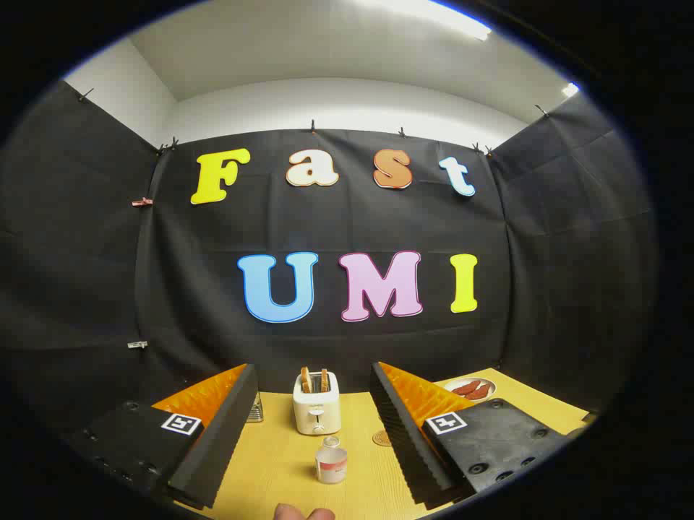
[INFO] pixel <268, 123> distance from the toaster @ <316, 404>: 1449 millimetres
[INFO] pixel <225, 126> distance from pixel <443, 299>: 1526 millimetres
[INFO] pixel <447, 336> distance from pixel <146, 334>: 1299 millimetres
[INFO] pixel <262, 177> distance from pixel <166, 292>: 700 millimetres
